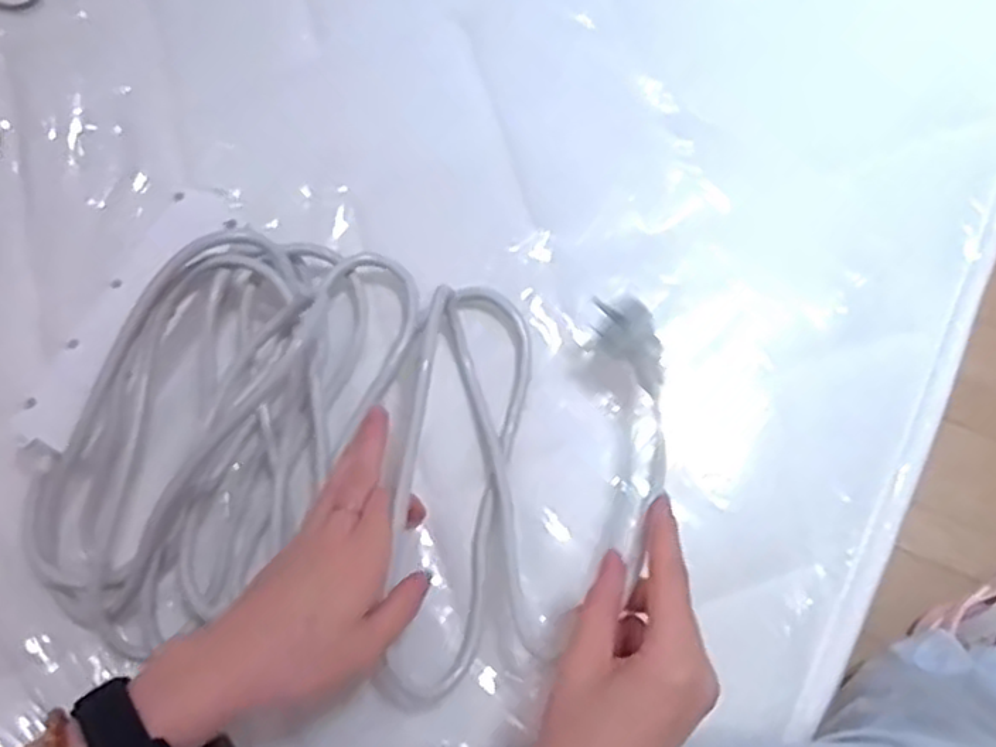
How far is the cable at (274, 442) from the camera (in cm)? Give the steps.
Opposite edges: (52, 454), (640, 558)
Real size ≈ 33.0 cm
Size in pixels = √((640 − 52)² + (558 − 454)²) = 597 px
Focal length ≈ 870 px
Distance from the camera = focal length × real size / size in pixels = 870 × 33.0 / 597 = 48.1 cm
